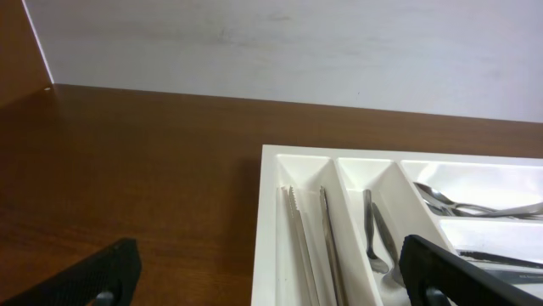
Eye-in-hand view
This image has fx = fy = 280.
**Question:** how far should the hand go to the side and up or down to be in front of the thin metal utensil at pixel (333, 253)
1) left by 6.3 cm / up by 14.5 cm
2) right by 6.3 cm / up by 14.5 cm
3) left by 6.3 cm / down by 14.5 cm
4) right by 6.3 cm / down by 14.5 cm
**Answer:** 4

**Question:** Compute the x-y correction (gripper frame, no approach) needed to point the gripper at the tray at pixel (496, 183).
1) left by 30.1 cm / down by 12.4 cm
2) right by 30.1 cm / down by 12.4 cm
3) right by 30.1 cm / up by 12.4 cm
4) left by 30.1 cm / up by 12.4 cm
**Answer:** 2

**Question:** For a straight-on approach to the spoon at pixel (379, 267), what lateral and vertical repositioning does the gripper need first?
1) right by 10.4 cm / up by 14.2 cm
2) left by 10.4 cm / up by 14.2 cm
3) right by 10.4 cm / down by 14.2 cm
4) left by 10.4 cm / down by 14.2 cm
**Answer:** 3

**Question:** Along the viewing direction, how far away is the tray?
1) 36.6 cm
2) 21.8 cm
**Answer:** 1

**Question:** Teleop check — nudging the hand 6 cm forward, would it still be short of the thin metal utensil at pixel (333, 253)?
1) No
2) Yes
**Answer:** 2

